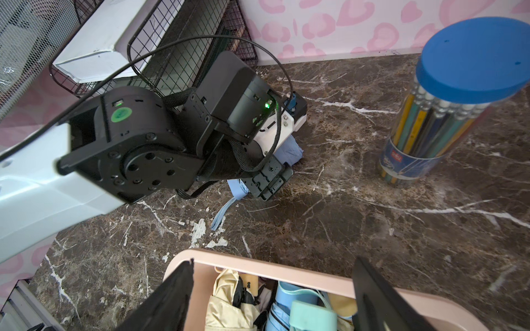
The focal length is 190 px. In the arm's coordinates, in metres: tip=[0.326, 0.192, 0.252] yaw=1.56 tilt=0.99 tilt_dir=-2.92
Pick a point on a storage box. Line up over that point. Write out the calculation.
Storage box: at (92, 55)
Going straight down, the gripper lands at: (301, 272)
Offset right in the image ≈ -0.260 m
Offset up in the image ≈ 0.256 m
Image right, in the arm's axes = (cos(yaw), sin(yaw)) = (cos(1.56), sin(1.56)) = (0.011, 1.000)
Image up, in the arm's axes = (-sin(yaw), cos(yaw)) = (-1.000, 0.011)
Move = offset right * image right + offset up * image up = -0.260 * (0.011, 1.000) + 0.256 * (-1.000, 0.011) = (-0.259, -0.257) m
New position = tip + move = (0.326, 0.192) + (-0.259, -0.257) = (0.067, -0.065) m
Length of the move = sqrt((-0.259)^2 + (-0.257)^2) = 0.365 m
Lined up before the move (within 0.02 m)? 0.365 >= 0.02, so no
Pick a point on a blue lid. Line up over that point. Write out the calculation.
Blue lid: at (473, 63)
Going straight down, the gripper lands at: (301, 272)
Offset right in the image ≈ 0.146 m
Offset up in the image ≈ 0.126 m
Image right, in the arm's axes = (cos(yaw), sin(yaw)) = (cos(1.56), sin(1.56)) = (0.011, 1.000)
Image up, in the arm's axes = (-sin(yaw), cos(yaw)) = (-1.000, 0.011)
Move = offset right * image right + offset up * image up = 0.146 * (0.011, 1.000) + 0.126 * (-1.000, 0.011) = (-0.124, 0.147) m
New position = tip + move = (0.326, 0.192) + (-0.124, 0.147) = (0.202, 0.339) m
Length of the move = sqrt((-0.124)^2 + 0.147^2) = 0.192 m
Lined up before the move (within 0.02 m)? 0.192 >= 0.02, so no
